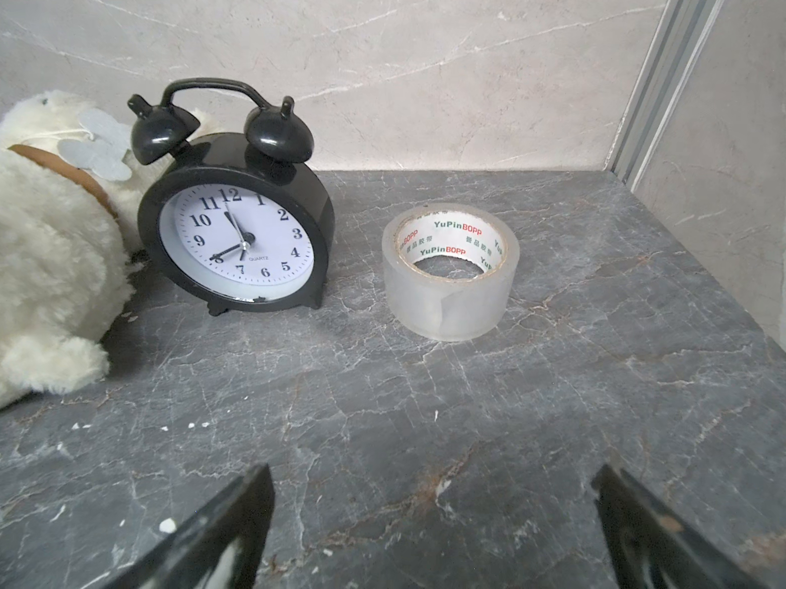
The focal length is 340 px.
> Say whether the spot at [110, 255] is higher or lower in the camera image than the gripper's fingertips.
Higher.
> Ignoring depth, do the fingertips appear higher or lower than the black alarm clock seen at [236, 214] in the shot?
Lower.
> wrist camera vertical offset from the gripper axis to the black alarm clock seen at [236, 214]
Up 3.5 cm.
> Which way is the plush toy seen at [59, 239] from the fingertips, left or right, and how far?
Left 20.0 cm.
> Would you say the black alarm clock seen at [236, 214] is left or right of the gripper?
Left.
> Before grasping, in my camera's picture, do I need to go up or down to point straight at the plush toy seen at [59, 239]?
Up.
